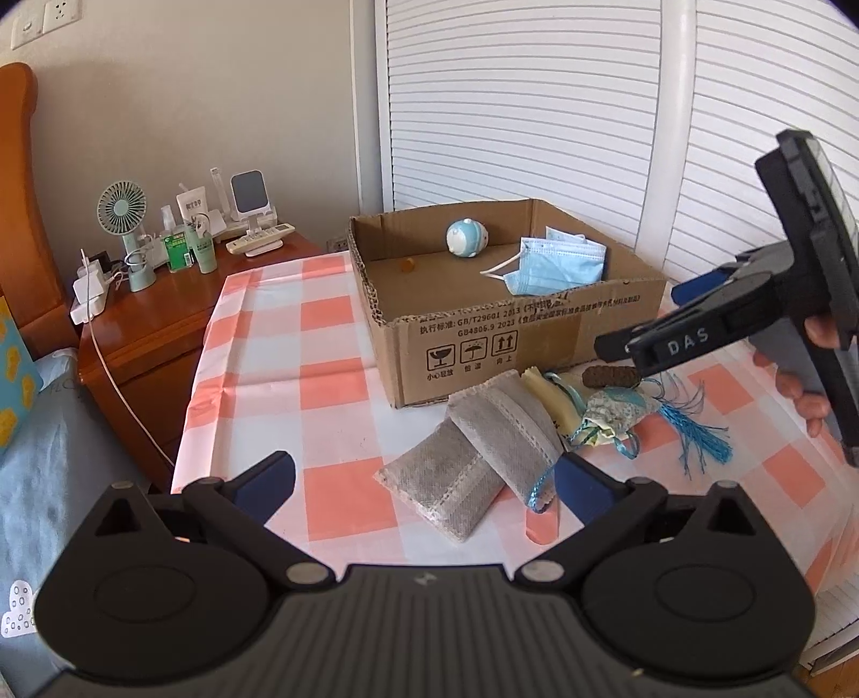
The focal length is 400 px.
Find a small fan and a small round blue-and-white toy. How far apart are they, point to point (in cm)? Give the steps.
Small fan: pixel (123, 200), depth ≈ 53.0 cm
Small round blue-and-white toy: pixel (466, 236), depth ≈ 44.8 cm
Offset across the image ≈ 61.3 cm
Depth offset = 53.0 − 44.8 = 8.2 cm
Total distance = √(offset across the image² + depth offset²) = √(61.3² + 8.2²) = 61.8 cm
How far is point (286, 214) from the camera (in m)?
0.957
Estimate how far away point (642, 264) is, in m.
0.325
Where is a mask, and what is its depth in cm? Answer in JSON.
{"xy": [556, 262], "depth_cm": 37.7}
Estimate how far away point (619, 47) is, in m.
0.407
